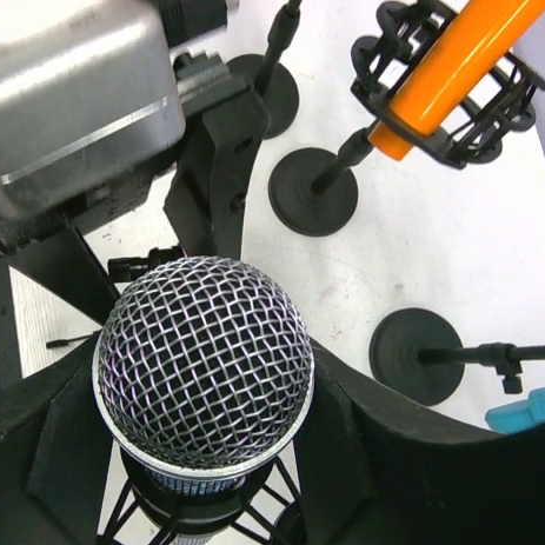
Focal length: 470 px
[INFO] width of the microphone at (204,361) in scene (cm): 5.2
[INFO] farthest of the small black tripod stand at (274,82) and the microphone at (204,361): small black tripod stand
